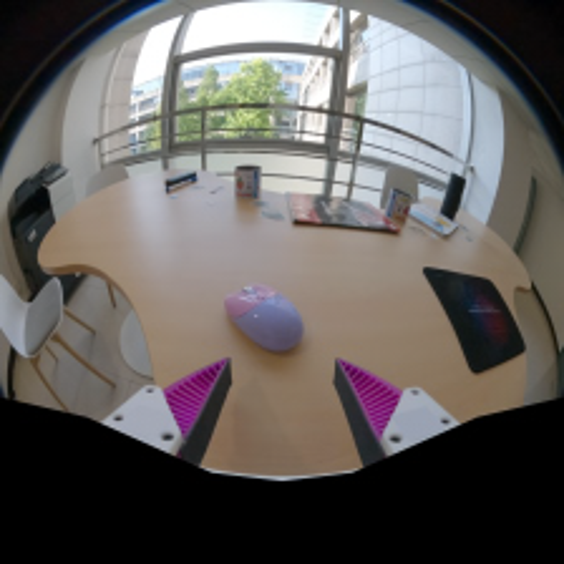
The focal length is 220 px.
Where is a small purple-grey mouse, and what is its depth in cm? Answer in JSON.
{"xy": [263, 313], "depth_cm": 22.6}
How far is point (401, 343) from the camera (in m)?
0.25
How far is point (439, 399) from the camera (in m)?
0.18
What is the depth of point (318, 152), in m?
1.65
